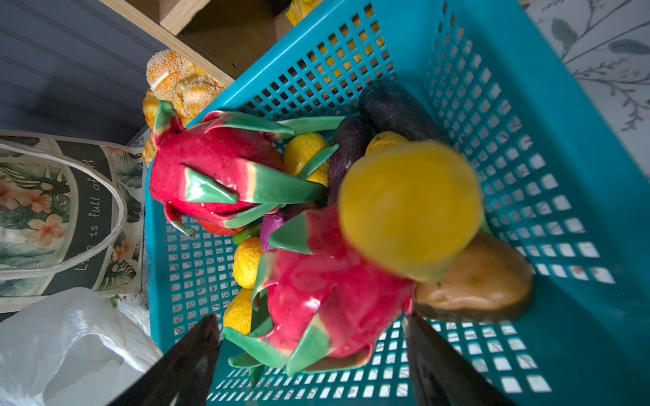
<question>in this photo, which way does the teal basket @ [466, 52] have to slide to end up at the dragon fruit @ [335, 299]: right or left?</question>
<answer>left</answer>
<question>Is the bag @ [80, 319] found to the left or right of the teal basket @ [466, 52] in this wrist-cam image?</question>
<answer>left</answer>
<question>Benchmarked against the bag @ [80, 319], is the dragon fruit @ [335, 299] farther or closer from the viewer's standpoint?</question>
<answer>closer</answer>
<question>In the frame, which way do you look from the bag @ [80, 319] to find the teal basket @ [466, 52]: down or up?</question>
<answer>up</answer>
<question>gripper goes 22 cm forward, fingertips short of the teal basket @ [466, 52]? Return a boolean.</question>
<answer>false</answer>
